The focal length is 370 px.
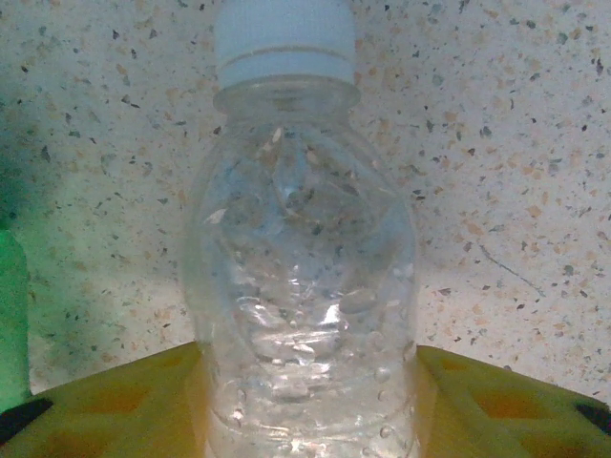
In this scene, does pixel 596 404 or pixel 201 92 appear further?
pixel 201 92

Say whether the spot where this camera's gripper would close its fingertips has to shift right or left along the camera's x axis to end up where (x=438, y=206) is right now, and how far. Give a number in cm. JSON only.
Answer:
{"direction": "right", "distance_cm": 3.9}

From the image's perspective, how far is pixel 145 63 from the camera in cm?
10.2

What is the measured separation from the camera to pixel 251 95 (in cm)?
8.9

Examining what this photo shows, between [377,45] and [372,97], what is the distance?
1.4 cm

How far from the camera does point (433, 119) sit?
0.350 ft

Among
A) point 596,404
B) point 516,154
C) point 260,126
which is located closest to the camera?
point 596,404

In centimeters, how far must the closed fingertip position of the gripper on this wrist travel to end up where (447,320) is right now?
5.0

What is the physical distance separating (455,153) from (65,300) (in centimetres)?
12.6

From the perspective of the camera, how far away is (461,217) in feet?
0.367

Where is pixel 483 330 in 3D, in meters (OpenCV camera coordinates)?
(0.057, 0.033, 0.118)

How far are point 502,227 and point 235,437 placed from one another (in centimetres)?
9.5

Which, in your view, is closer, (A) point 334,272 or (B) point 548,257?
(A) point 334,272

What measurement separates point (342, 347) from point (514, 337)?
0.231ft

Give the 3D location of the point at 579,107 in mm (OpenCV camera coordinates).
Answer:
(80, -35, 107)

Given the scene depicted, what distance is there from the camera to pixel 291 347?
0.266ft

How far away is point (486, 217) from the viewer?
11.2cm

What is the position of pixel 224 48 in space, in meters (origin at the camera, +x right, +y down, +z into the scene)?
(-0.020, -0.044, 0.090)

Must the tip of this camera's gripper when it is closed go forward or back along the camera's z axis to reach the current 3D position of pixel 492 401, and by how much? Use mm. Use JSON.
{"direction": "back", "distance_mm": 24}

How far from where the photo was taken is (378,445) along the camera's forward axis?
0.086m

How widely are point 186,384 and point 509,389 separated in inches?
2.42

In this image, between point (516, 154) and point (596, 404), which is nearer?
point (596, 404)

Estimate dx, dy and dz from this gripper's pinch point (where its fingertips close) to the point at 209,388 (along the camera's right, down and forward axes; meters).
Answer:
(-0.024, 0.003, -0.006)

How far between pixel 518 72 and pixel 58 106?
5.15 inches

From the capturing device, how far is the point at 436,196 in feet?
0.363

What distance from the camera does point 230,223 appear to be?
8.1 cm

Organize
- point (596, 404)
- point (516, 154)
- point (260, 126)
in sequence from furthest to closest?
1. point (516, 154)
2. point (260, 126)
3. point (596, 404)
